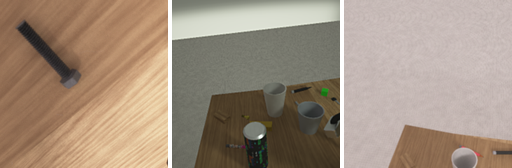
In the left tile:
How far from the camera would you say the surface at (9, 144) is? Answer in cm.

14.1

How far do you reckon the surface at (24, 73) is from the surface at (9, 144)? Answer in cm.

5.0

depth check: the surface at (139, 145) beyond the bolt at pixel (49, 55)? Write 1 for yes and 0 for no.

1

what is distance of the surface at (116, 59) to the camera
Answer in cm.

11.6

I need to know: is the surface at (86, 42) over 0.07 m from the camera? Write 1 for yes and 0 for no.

1

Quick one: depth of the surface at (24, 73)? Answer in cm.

11.7

